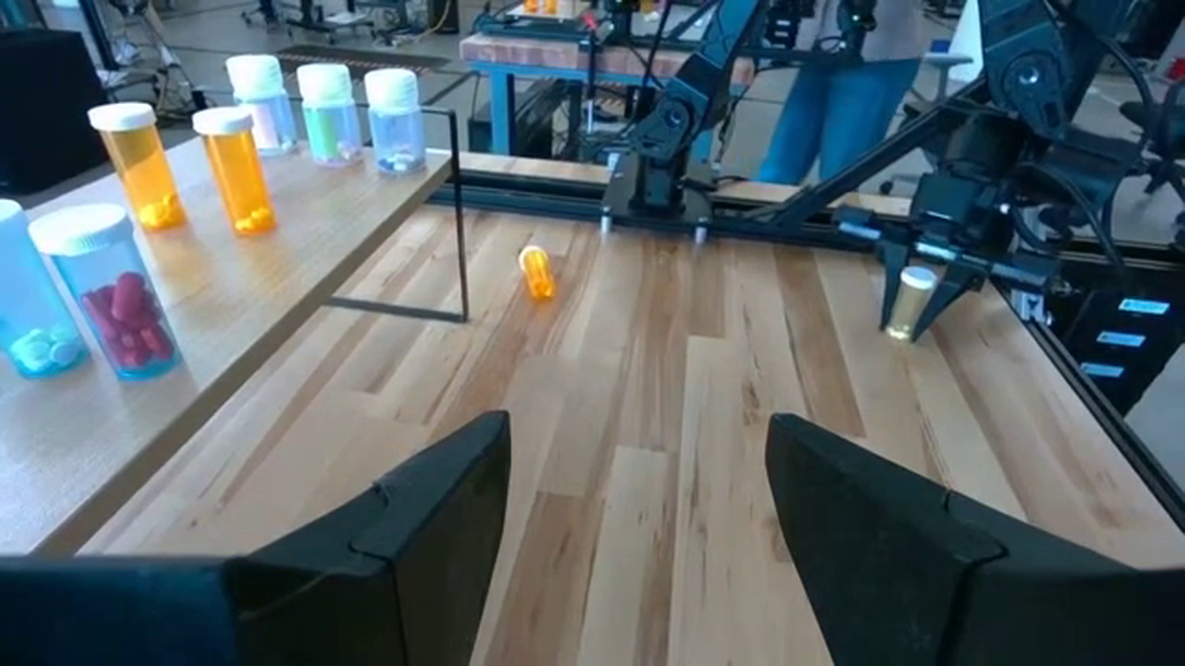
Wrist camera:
With the yellow medicine bottle at <219, 123> as reference, camera depth of the orange bottle at <532, 258>: farther.
The side of the image the white-capped bottle at <393, 89> must move toward to reach the small bottle at <124, 121> is the left.
Horizontal move in the image needed to bring the small bottle at <124, 121> to the orange bottle at <532, 258>: right.
For the small bottle at <124, 121> versus the orange bottle at <532, 258> in the camera frame, the vertical direction is up.
Which way the yellow medicine bottle at <219, 123> moves to reach the orange bottle at <532, 258>, left or right in the image: right.
